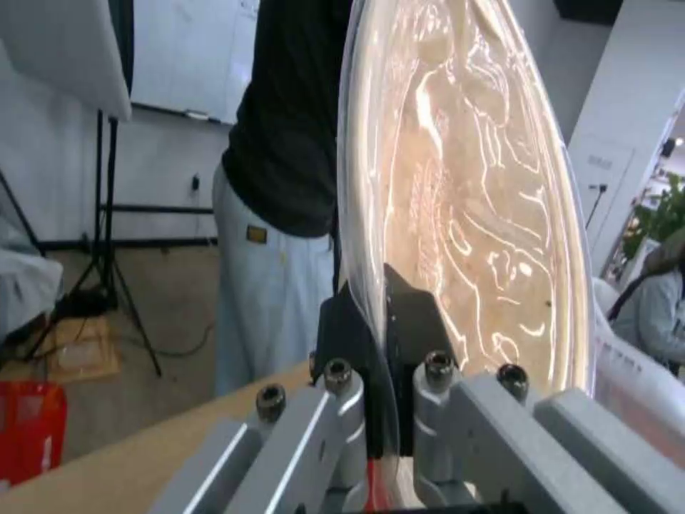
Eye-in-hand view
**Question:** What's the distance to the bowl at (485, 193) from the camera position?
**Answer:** Around 0.6 feet.

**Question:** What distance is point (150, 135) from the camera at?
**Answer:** Its depth is about 7.2 feet.

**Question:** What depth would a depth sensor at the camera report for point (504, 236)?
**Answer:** 0.6 feet.

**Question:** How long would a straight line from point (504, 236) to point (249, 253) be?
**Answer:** 2.3 feet

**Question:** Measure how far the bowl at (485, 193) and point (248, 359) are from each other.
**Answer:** The distance is about 2.7 feet.

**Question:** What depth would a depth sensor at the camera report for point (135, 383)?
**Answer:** 5.0 feet, roughly.

